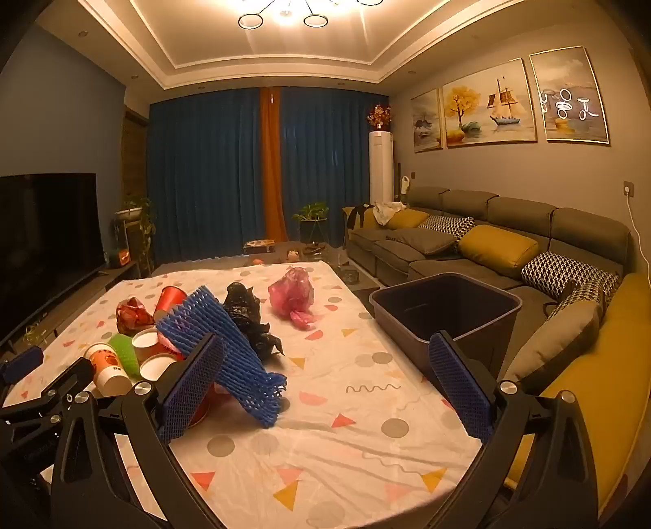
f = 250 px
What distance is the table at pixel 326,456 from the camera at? Close to 19.9 centimetres.
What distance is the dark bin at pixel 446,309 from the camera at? Close to 48.9 centimetres.
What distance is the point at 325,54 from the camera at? Close to 228.9 centimetres.
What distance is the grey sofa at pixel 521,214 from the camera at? Close to 136.6 centimetres.
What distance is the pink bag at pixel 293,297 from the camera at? Close to 49.0 centimetres.
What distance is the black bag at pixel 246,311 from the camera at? Close to 36.8 centimetres.
